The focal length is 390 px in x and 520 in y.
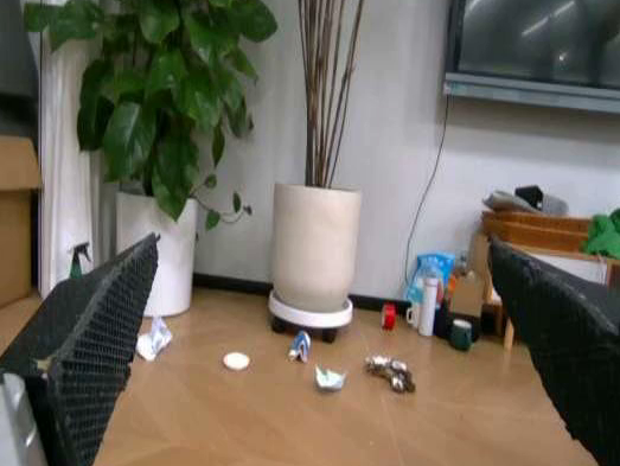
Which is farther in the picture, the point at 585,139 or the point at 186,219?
the point at 585,139

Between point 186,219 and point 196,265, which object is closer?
point 186,219

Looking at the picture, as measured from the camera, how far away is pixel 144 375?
4.007 feet

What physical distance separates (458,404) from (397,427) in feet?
0.957

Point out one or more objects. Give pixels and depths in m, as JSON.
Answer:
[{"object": "wall screen", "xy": [563, 21], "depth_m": 1.921}]

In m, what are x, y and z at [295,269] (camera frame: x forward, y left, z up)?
(1.641, 0.064, -0.119)

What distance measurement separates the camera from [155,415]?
104.5 cm

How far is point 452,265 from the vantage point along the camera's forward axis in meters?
2.007

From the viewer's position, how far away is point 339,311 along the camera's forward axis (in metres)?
1.708

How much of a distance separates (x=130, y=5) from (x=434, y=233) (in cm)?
170.8

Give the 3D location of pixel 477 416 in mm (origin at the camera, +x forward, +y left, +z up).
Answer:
(1279, -545, -452)

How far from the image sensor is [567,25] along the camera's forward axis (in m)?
1.922

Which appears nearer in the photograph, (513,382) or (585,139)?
(513,382)

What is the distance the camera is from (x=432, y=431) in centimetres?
116.8

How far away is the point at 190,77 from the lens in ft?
4.860

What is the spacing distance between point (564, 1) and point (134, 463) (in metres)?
2.292

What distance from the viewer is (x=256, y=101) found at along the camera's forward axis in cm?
208.2

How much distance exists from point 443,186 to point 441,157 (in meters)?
0.118
